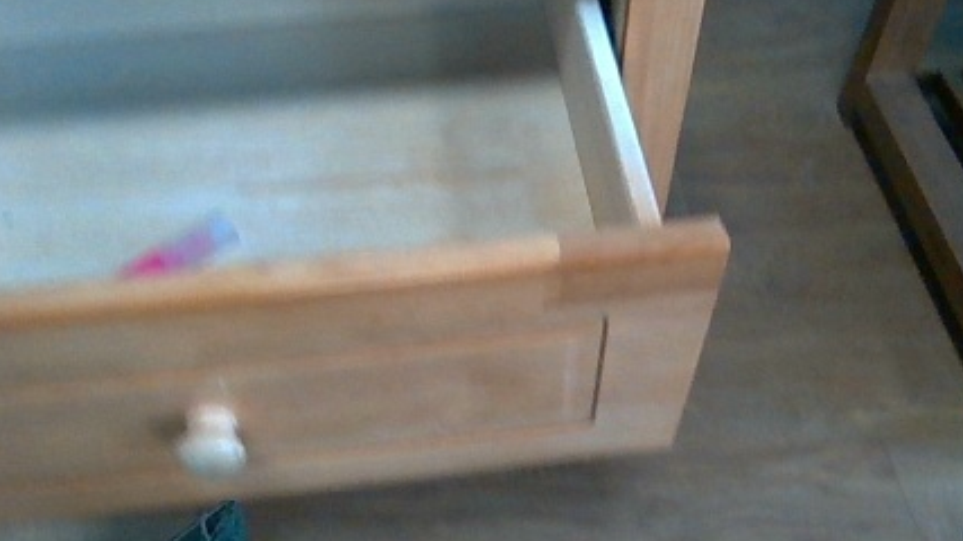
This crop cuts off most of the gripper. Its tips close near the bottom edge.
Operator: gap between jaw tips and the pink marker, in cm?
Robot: 33.1 centimetres.
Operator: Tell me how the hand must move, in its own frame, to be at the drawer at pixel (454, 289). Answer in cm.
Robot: Left by 3.1 centimetres; down by 7.1 centimetres; forward by 18.9 centimetres.
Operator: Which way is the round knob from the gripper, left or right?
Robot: Left.
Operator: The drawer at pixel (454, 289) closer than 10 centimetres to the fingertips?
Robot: No.
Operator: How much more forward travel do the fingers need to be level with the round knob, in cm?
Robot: 19.1 centimetres.
